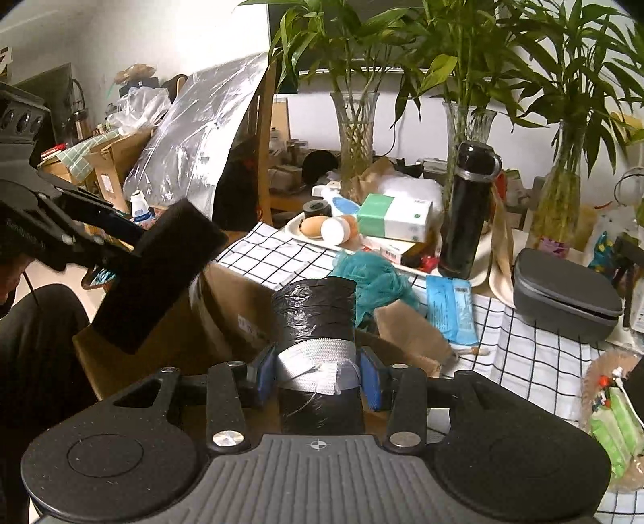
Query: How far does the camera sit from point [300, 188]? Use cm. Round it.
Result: 109
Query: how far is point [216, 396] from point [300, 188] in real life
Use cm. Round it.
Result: 108
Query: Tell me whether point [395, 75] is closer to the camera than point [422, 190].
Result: No
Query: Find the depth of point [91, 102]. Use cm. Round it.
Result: 213
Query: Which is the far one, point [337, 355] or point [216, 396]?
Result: point [337, 355]
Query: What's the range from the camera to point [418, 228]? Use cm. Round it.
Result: 51
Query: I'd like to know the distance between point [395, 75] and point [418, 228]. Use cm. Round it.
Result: 82
